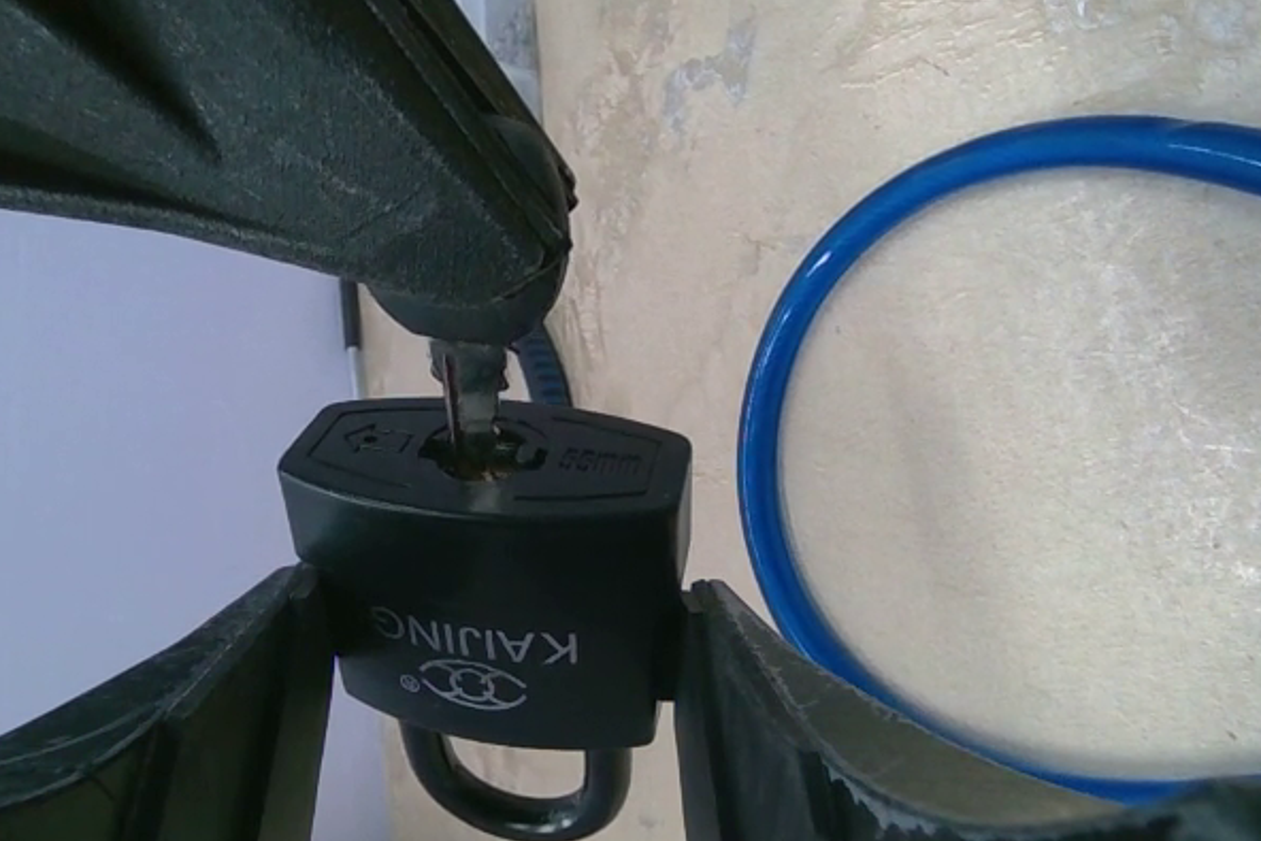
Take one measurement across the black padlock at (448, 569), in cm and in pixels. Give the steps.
Actual span ≈ 5.5 cm
Edge pixels: (302, 561), (683, 584)
Apparent span = √((683 − 302)² + (584 − 561)²) = 382 px
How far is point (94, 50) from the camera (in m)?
0.09
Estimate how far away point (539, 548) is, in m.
0.12
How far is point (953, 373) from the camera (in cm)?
25.8
